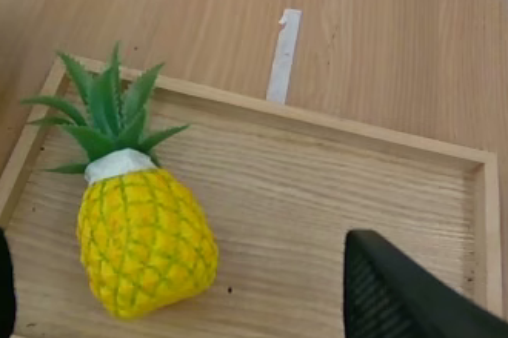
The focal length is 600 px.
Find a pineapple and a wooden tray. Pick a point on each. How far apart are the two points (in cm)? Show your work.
Pineapple: pixel (143, 234), depth ~ 25.4 cm
Wooden tray: pixel (284, 180), depth ~ 33.7 cm
Offset across the image ~ 6.5 cm
Depth offset = 33.7 - 25.4 = 8.3 cm
Total distance = sqrt(offset across the image**2 + depth offset**2) = sqrt(6.5**2 + 8.3**2) = 10.5 cm
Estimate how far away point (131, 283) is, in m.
0.250
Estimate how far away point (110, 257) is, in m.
0.255
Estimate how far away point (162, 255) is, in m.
0.252
